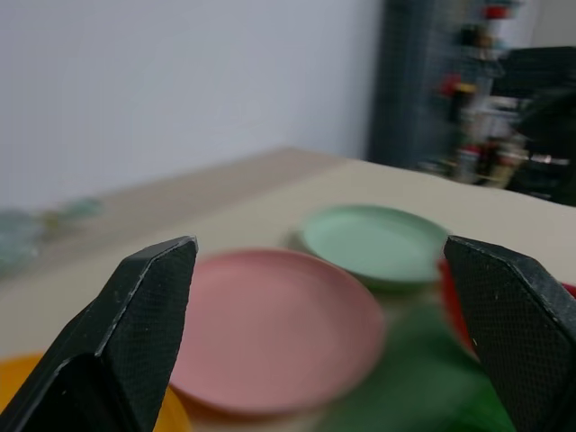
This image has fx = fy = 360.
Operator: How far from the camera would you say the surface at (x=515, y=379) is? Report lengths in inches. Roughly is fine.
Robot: 3 inches
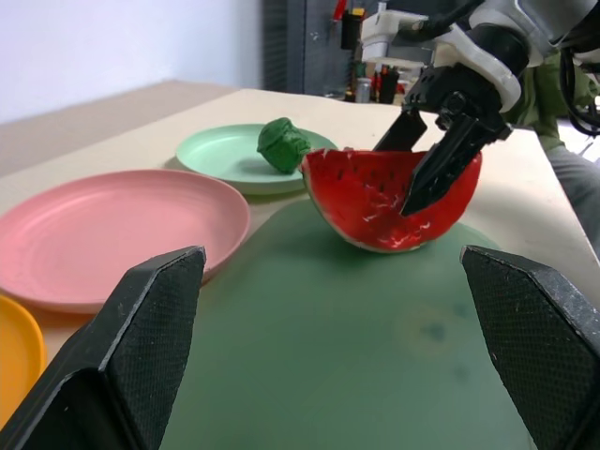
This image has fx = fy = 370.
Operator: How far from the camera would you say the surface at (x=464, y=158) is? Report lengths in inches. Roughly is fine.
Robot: 9 inches
